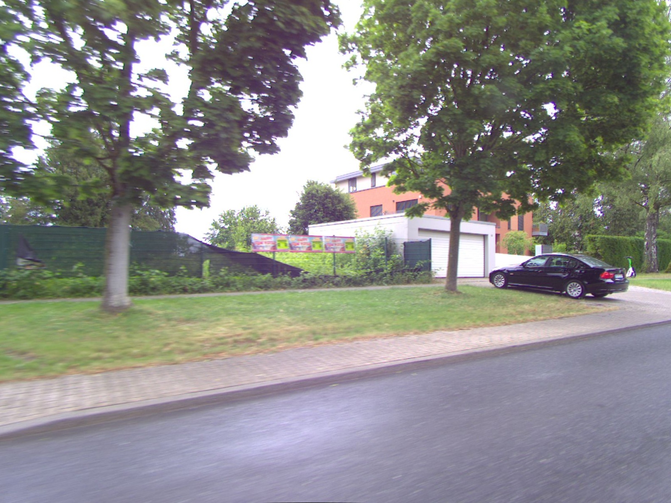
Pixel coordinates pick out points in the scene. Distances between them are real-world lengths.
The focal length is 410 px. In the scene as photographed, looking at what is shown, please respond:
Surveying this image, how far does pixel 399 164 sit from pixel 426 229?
5715 mm

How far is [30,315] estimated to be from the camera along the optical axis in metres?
7.02

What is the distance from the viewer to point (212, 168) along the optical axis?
7.04m

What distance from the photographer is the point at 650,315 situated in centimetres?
976

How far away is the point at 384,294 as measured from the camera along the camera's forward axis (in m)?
11.8

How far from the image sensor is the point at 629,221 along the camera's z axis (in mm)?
49928

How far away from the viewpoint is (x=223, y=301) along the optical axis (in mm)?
9102

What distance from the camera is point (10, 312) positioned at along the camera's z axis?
7435 mm

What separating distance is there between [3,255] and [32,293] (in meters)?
1.25

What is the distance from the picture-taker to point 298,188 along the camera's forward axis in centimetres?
2854

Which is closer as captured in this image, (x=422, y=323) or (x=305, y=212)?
(x=422, y=323)

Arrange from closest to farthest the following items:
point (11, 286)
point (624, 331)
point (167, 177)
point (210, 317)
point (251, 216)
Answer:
point (167, 177) → point (210, 317) → point (624, 331) → point (11, 286) → point (251, 216)

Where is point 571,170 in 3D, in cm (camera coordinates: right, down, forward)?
(683, -226, 1236)

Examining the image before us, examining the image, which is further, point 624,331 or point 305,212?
point 305,212

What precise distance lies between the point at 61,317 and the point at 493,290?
462 inches

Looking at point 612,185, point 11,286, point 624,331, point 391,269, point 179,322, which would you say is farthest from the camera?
point 612,185

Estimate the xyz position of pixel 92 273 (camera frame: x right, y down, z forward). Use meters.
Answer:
(-6.97, 0.61, 11.48)

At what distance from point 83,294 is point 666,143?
1026 inches

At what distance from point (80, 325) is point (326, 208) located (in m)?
21.1

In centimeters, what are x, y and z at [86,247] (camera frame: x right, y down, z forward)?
(-699, -10, 1124)

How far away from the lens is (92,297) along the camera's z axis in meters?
9.34

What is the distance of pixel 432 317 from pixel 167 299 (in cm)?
594
